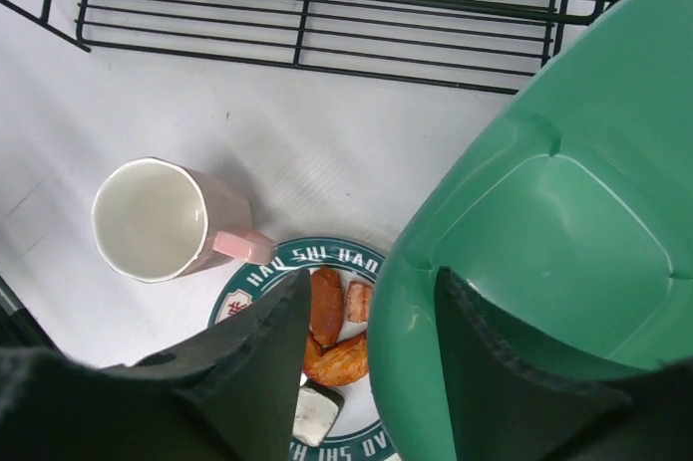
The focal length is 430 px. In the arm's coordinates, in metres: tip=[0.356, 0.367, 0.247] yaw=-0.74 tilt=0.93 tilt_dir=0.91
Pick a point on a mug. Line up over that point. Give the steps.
Mug: pixel (172, 217)
Spot straight below the gripper: (403, 258)
Error right in the picture ≈ -0.188 m
Error up in the picture ≈ 0.034 m
Picture right, in the arm's axes = (cos(yaw), sin(yaw)) = (cos(-0.74), sin(-0.74)) = (0.738, -0.674)
Picture up, in the arm's axes = (-sin(yaw), cos(yaw)) = (0.674, 0.738)
Move = error right * picture right + error up * picture up = -0.188 * (0.738, -0.674) + 0.034 * (0.674, 0.738) = (-0.116, 0.152) m
New position = tip + move = (0.356, 0.367) + (-0.116, 0.152) = (0.240, 0.519) m
Length of the move = sqrt((-0.116)^2 + 0.152^2) = 0.191 m
Lined up before the move (within 0.02 m)? 0.191 >= 0.02, so no
